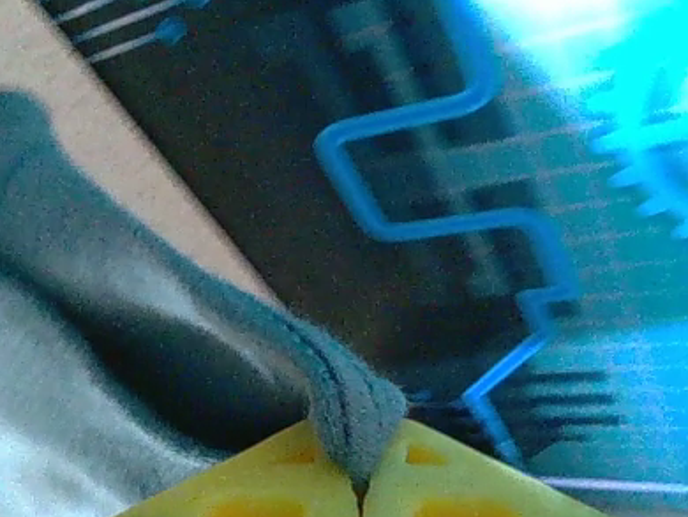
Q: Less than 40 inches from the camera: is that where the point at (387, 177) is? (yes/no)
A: yes
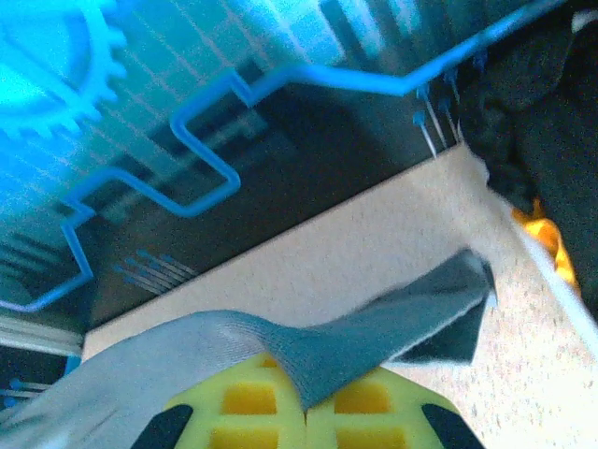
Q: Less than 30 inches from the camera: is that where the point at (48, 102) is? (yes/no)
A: yes
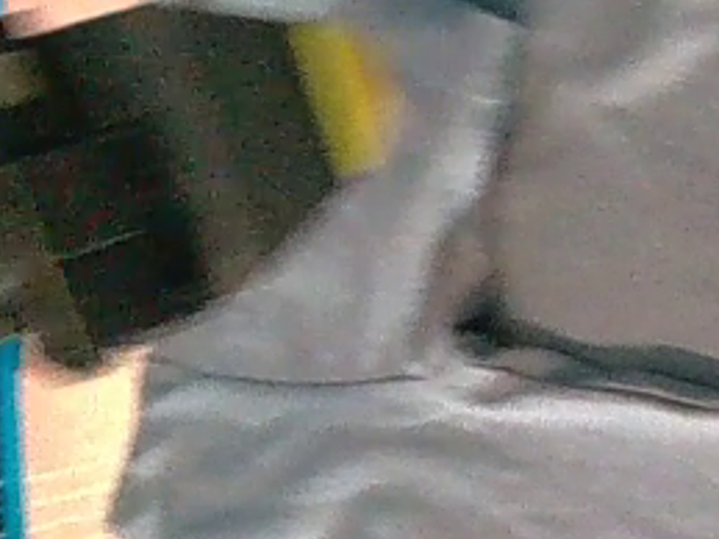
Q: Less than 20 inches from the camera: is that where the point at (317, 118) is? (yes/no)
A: yes
